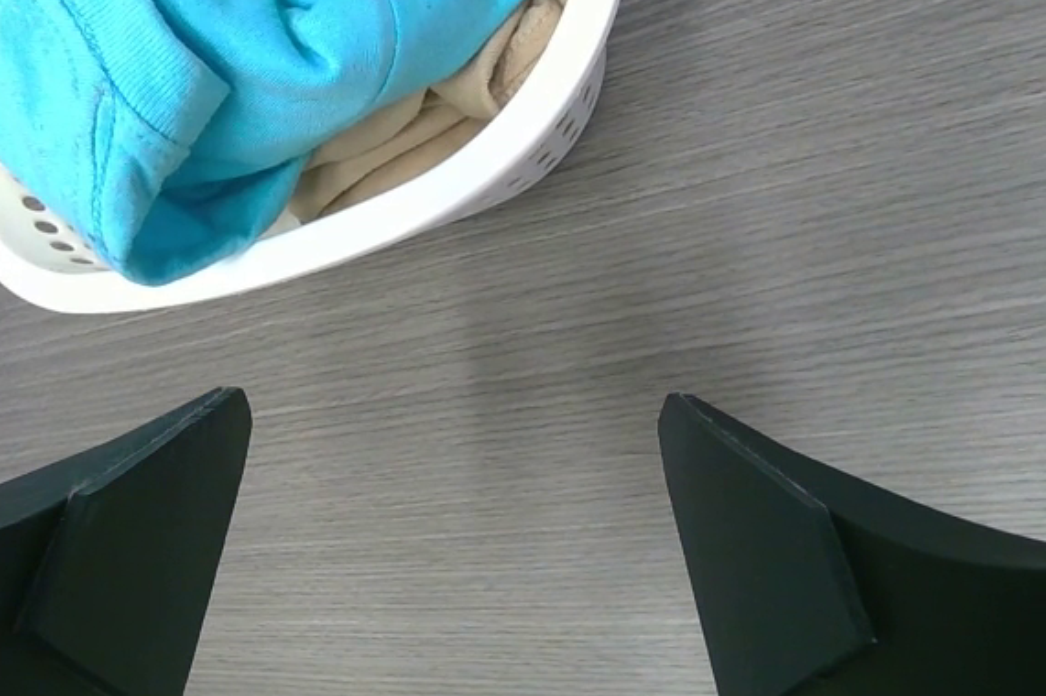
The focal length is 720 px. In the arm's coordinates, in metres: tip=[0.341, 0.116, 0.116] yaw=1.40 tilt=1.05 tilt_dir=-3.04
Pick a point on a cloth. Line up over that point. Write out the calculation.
Cloth: at (152, 52)
Spot straight below the gripper: (583, 413)
Error right in the image ≈ -0.043 m
Error up in the image ≈ 0.069 m
Image right, in the arm's axes = (cos(yaw), sin(yaw)) = (cos(1.40), sin(1.40)) = (0.170, 0.985)
Image up, in the arm's axes = (-sin(yaw), cos(yaw)) = (-0.985, 0.170)
Move = error right × image right + error up × image up = -0.043 × (0.170, 0.985) + 0.069 × (-0.985, 0.170) = (-0.075, -0.031) m
New position = tip + move = (0.341, 0.116) + (-0.075, -0.031) = (0.266, 0.085) m
Length of the move = √((-0.075)² + (-0.031)²) = 0.081 m
Lined up before the move (within 0.02 m)? 0.081 ≥ 0.02, so no
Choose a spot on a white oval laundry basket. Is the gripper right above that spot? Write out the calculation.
White oval laundry basket: at (39, 259)
Spot straight below the gripper: (583, 413)
Error right in the image ≈ -0.160 m
Error up in the image ≈ 0.050 m
Image right, in the arm's axes = (cos(yaw), sin(yaw)) = (cos(1.40), sin(1.40)) = (0.170, 0.985)
Image up, in the arm's axes = (-sin(yaw), cos(yaw)) = (-0.985, 0.170)
Move = error right × image right + error up × image up = -0.160 × (0.170, 0.985) + 0.050 × (-0.985, 0.170) = (-0.076, -0.149) m
New position = tip + move = (0.341, 0.116) + (-0.076, -0.149) = (0.265, -0.033) m
Length of the move = √((-0.076)² + (-0.149)²) = 0.167 m
Lined up (within 0.02 m)? 0.167 ≥ 0.02, so no
